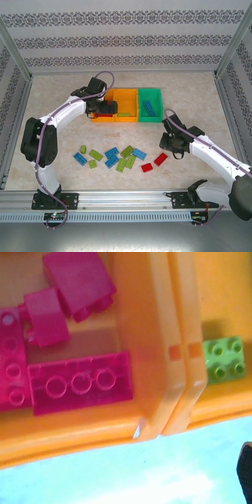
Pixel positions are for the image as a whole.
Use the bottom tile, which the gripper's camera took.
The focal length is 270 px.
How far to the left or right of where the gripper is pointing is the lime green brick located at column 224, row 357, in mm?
84 mm to the right
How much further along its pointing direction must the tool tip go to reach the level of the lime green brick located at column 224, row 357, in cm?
10.2 cm
